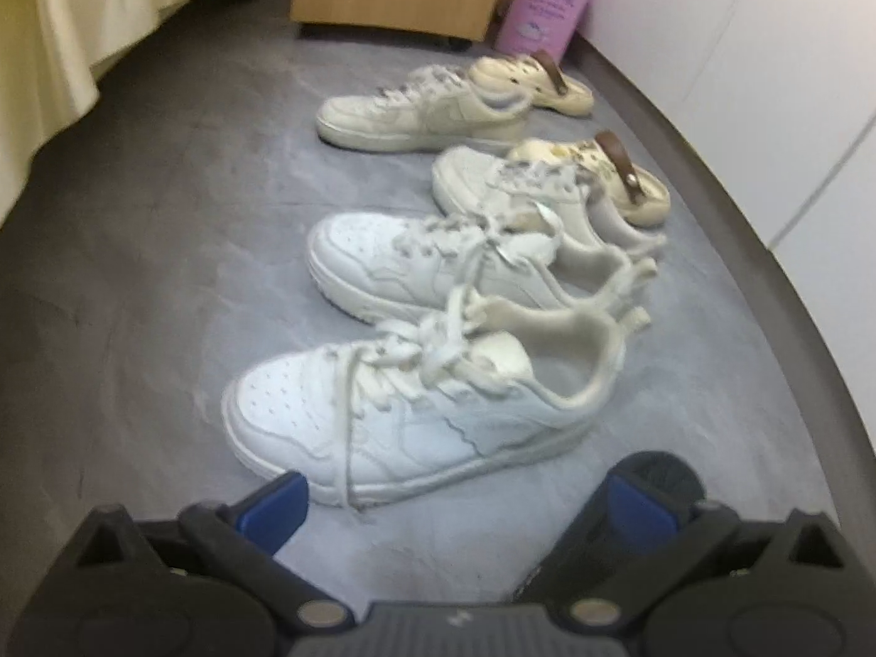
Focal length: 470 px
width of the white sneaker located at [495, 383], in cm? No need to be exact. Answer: Around 11 centimetres across.
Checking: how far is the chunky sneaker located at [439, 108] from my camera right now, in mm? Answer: Estimated at 508 millimetres.
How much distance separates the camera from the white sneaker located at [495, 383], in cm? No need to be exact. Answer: Somewhere near 27 centimetres.
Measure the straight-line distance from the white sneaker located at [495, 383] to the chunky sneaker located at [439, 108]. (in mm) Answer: Best guess: 405 millimetres.
